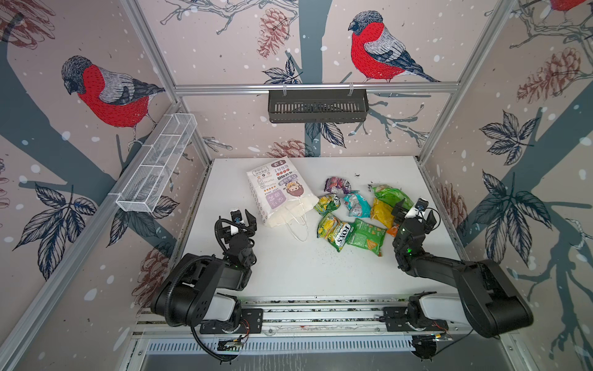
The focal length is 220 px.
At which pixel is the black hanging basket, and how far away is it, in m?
(283, 107), 0.950 m
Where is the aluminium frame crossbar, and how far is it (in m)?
(349, 89), 0.916 m
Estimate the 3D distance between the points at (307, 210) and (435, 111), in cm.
75.9
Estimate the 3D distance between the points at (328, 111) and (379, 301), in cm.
81.8
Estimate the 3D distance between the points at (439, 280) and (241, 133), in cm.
100.3
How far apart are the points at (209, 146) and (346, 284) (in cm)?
94.6
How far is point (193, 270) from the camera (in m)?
0.511
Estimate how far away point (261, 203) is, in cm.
92.9
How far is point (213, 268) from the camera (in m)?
0.483
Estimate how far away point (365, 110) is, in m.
0.926
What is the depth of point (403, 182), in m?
1.133
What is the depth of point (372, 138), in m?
1.181
